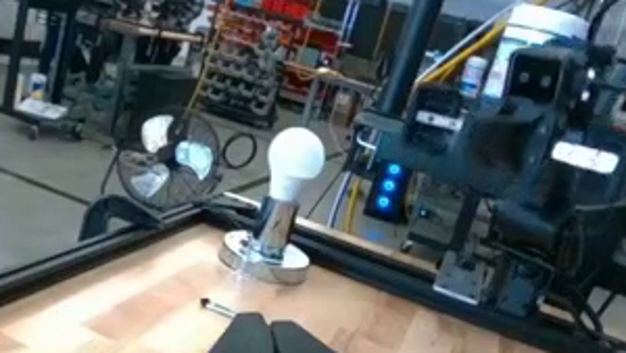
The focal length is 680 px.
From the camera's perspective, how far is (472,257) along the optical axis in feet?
2.063

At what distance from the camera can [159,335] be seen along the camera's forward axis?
0.413m

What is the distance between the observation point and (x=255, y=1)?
3.884m

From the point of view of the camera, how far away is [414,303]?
0.579 metres

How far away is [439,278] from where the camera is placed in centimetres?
62.2

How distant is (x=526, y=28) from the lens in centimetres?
58.8

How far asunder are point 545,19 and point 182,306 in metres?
0.372

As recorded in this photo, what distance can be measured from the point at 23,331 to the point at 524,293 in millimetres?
423

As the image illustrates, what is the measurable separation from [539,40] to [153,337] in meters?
0.388

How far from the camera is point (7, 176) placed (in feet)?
8.496

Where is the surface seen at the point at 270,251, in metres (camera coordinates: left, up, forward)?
(0.038, -0.065, 0.582)

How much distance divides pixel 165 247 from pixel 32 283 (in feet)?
0.431

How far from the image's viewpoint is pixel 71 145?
3.162 meters

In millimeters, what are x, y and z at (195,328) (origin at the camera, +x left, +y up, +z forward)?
(78, -100, 434)

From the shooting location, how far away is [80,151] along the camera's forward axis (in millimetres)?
3126

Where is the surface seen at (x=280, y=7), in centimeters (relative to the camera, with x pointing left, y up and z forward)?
(19.9, 94.5, 390.1)
